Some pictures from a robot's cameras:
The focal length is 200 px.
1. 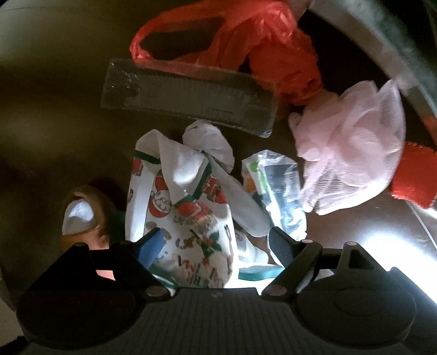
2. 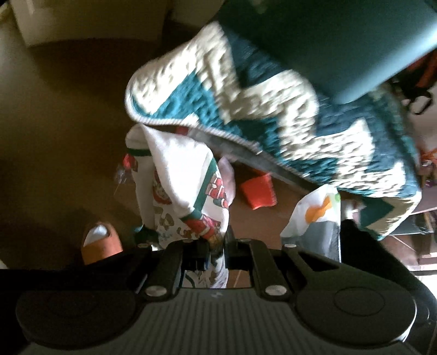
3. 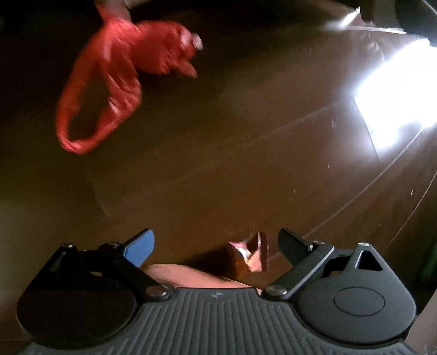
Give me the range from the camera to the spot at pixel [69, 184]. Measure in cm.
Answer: 22.9
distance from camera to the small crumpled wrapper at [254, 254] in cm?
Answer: 25.8
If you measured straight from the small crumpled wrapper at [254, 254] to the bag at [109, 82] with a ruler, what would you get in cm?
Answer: 28.0
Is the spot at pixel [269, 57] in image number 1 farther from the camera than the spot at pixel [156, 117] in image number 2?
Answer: no
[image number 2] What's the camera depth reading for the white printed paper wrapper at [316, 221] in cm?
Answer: 16.7
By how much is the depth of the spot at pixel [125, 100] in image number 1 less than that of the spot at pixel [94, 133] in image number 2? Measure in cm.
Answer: 32.5
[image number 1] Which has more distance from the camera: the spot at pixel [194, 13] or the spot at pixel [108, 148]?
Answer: spot at pixel [108, 148]
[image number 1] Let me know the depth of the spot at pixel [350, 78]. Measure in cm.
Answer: 16.9
